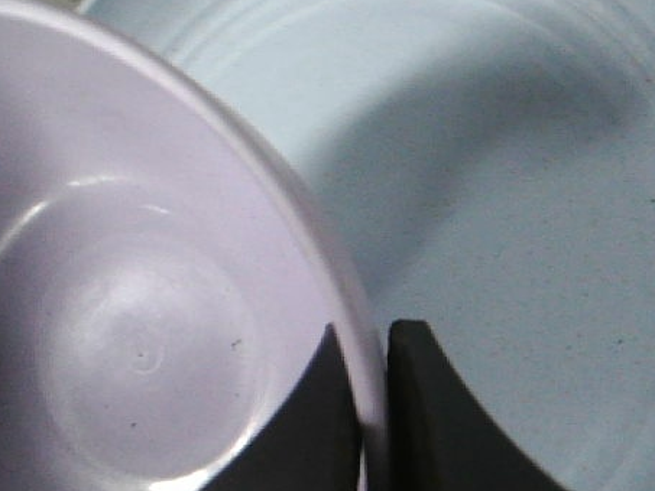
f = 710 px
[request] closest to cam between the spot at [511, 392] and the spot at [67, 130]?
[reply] The spot at [67, 130]
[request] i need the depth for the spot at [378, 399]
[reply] Roughly 96 millimetres
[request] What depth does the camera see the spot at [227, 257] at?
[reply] Roughly 146 millimetres
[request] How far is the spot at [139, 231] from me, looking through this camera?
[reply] Roughly 153 millimetres
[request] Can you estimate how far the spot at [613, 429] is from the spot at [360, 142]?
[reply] Roughly 96 millimetres
